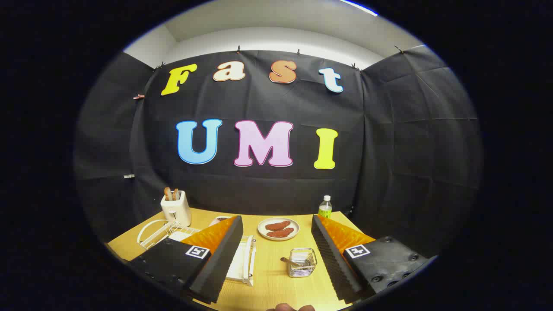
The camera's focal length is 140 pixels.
the plate at x=279, y=227 distance to camera (centimetres): 60.2
closer one (point x=211, y=101, point x=259, y=249): point x=259, y=249
camera-to-toaster at x=176, y=208 distance (centimetres): 45.9
closer one (point x=381, y=112, point x=187, y=209): point x=187, y=209
line length the toaster at x=176, y=208 to the plate at x=279, y=227 (centimetres): 48.7
true distance point x=381, y=112 to point x=211, y=101 (centimetres): 121.7
point x=259, y=249–point x=323, y=159 distance (centimetres): 70.9
